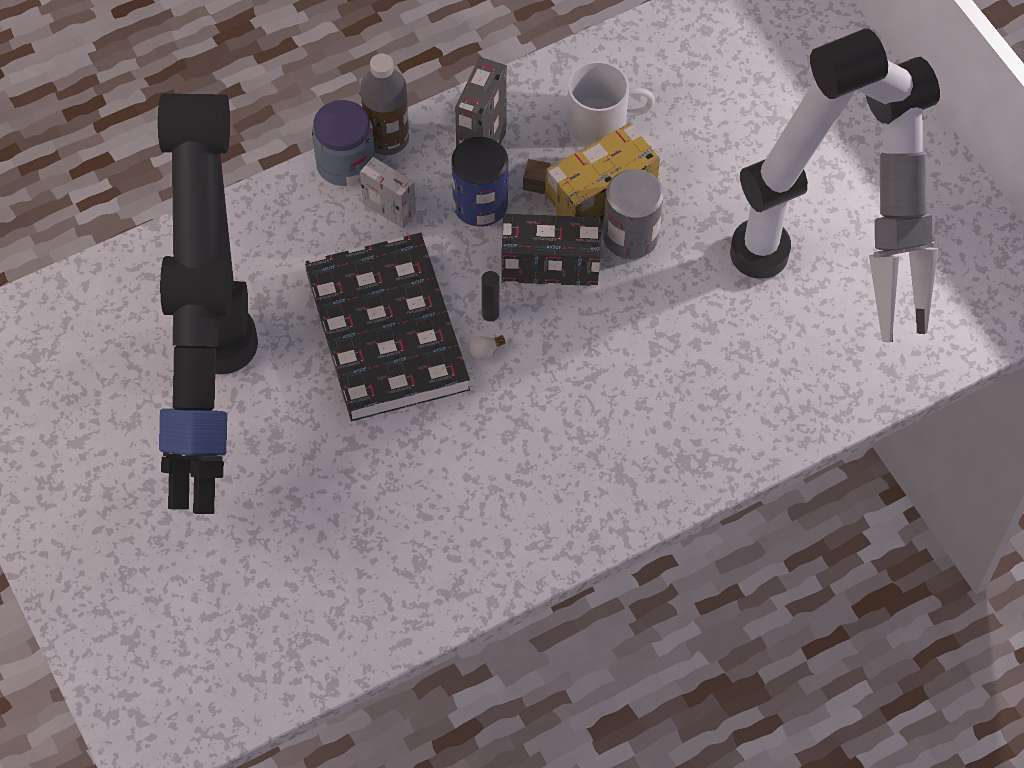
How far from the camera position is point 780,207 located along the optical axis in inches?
111.11

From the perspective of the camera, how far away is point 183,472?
104.11 inches

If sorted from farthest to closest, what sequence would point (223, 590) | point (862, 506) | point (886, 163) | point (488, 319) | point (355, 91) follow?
point (355, 91) → point (862, 506) → point (488, 319) → point (223, 590) → point (886, 163)

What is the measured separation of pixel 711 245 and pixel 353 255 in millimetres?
475

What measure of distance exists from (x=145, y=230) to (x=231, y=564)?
50.4 cm

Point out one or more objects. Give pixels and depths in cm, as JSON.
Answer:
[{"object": "box", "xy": [594, 172], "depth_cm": 293.0}, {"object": "can", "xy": [632, 213], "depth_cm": 286.1}]

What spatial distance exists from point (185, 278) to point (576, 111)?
0.664m

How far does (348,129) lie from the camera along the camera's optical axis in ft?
9.627

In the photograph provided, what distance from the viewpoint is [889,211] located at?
2.567 meters

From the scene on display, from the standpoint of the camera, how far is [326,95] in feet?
13.674

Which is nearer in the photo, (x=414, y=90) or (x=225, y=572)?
(x=225, y=572)

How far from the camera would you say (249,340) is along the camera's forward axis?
2.853m

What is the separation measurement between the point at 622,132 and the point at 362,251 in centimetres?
37.9

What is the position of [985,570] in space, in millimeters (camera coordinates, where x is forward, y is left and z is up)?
(3616, -766, -302)

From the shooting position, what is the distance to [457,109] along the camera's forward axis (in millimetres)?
2888

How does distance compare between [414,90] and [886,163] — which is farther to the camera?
[414,90]

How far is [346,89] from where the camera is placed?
417.5 cm

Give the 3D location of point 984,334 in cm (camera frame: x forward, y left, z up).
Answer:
(290.5, -61.4, 6.4)
